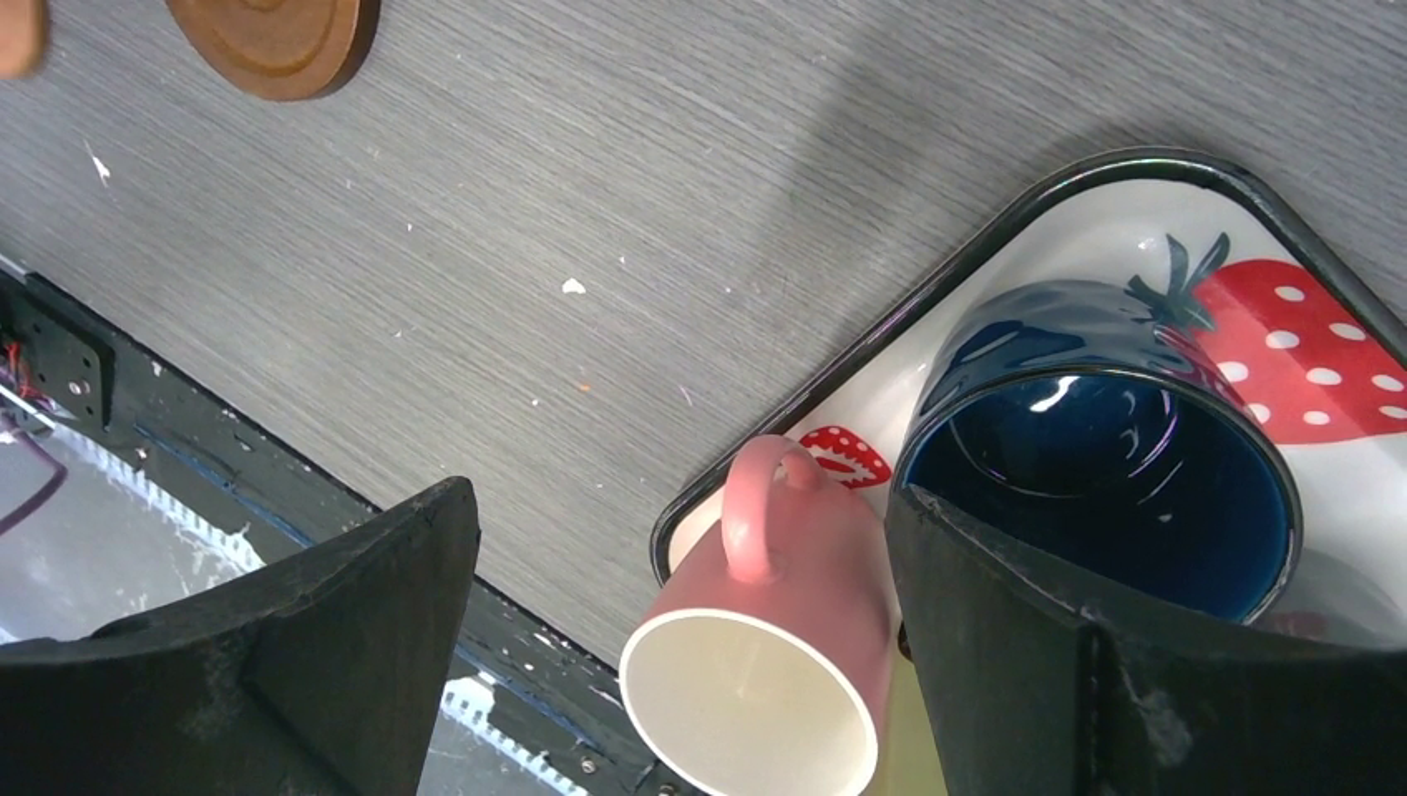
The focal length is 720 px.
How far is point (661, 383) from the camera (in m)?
0.31
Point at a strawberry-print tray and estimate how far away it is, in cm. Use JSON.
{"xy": [1155, 219], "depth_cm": 21.1}
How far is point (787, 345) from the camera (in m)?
0.28
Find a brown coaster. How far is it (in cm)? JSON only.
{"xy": [286, 48], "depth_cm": 28.8}
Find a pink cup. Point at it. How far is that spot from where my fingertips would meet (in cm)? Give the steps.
Where the fingertips would meet: pixel (680, 494), depth ≈ 14.9 cm
Pink cup: pixel (745, 645), depth ≈ 23.0 cm
Forward = object depth − fingertip depth = 23.0 − 14.9 = 8.1 cm
Right of the fingertips ≈ 1.9 cm
Down from the fingertips ≈ 5.9 cm
Straight-line distance = √(forward² + right² + down²) = √(8.1² + 1.9² + 5.9²) = 10.2 cm
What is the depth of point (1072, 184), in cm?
20.7
